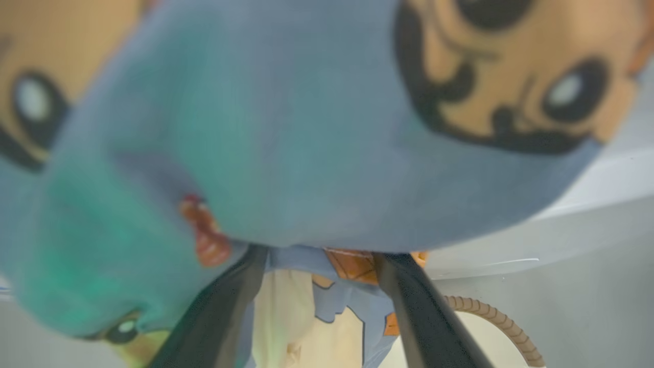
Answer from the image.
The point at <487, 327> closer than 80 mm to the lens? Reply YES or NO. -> NO
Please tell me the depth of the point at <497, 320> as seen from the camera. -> 183 mm
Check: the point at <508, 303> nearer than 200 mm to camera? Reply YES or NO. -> NO
